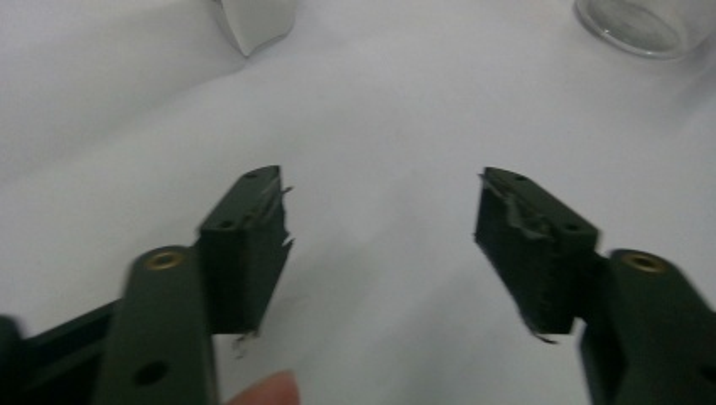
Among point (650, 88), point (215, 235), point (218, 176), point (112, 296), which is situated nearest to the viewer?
point (215, 235)

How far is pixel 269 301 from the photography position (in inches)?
3.36

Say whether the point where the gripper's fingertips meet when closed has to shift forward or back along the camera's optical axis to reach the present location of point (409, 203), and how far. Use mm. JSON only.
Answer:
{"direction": "forward", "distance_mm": 42}

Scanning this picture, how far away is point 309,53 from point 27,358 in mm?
169

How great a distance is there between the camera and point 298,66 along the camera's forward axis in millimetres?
184

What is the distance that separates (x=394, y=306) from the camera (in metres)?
0.127

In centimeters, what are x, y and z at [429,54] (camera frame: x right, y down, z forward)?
(4.0, -8.2, 20.3)

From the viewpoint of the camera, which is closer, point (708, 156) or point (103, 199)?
point (103, 199)

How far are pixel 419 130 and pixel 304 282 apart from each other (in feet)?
0.293

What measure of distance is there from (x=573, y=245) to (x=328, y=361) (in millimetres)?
79

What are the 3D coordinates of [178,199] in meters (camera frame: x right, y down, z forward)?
(-0.067, -0.001, 0.137)

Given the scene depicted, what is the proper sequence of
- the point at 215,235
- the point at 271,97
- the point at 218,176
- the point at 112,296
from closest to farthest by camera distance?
the point at 215,235 < the point at 112,296 < the point at 218,176 < the point at 271,97

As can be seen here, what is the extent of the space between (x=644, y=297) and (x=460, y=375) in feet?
0.230

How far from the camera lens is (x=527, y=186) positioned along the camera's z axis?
3.55 inches

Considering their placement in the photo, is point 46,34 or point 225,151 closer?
point 225,151

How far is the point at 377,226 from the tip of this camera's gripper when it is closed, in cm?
3.8

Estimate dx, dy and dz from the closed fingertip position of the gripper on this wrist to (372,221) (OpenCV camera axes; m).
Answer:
(0.001, 0.012, 0.036)

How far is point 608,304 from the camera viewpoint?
2.62 inches

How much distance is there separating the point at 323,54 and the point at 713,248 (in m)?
0.201

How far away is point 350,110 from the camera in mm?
173

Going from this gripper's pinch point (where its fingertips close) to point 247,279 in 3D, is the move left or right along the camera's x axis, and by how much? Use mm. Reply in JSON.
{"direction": "left", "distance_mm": 27}

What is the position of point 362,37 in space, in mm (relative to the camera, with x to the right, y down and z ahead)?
(2, -91, 202)

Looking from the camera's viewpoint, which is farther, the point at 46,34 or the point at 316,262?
the point at 46,34

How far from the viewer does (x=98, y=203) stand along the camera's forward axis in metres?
0.132

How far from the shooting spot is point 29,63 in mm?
162

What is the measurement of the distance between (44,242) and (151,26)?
121mm

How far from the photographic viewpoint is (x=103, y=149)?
144 mm
